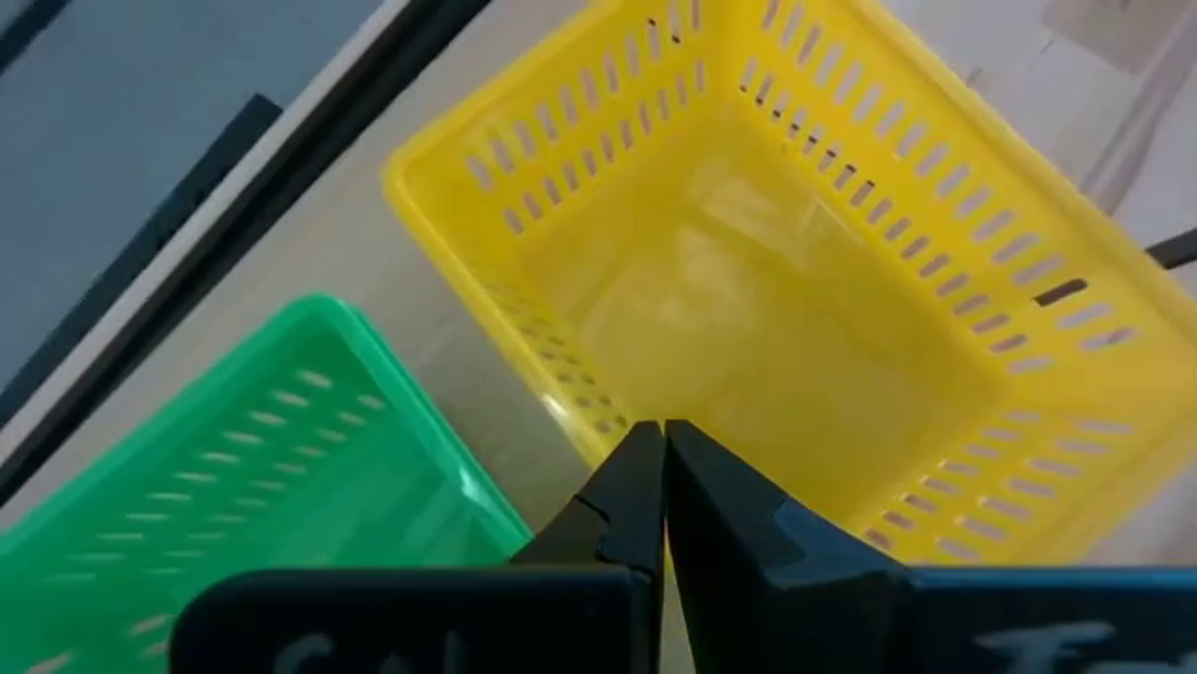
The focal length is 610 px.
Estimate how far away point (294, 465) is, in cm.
16.3
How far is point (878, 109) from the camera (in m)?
0.156
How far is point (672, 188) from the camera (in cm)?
19.4
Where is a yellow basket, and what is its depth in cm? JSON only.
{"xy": [786, 300], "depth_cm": 18.7}
